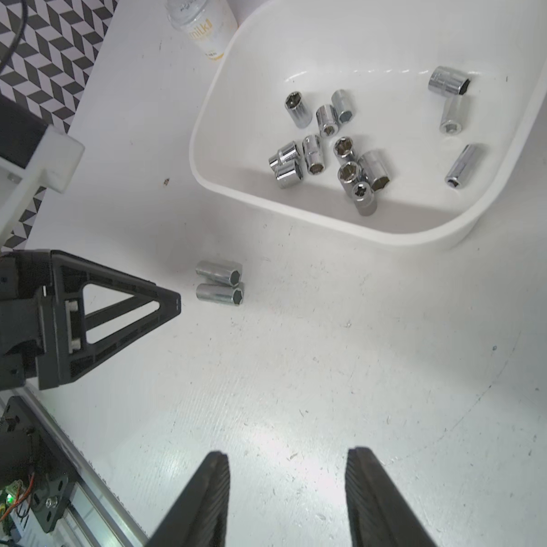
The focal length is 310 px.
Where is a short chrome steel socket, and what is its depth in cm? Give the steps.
Location: (298, 112)
Edges: (290, 94), (306, 127)
Apparent size = sqrt((306 - 290)^2 + (127 - 94)^2) = 37 px
Physical size: about 3.2 cm
Distance = focal length * physical size / apparent size = 310 * 3.2 / 37 = 26.8 cm
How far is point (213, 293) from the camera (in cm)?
28.7
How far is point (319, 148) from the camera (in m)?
0.264
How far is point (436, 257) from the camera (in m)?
0.212
